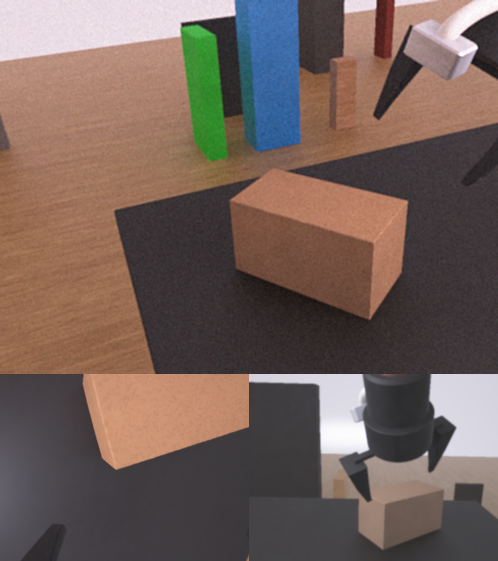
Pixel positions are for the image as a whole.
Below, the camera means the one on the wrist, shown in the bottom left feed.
Check whether the distance from the camera to point (98, 455) is below 4 in. True or false?
Answer: false
Check whether the distance from the camera to point (82, 429) is below 4 in. True or false?
Answer: false
Check whether the distance from the camera to the box at pixel (171, 395) is below 3 in. True or false?
Answer: false
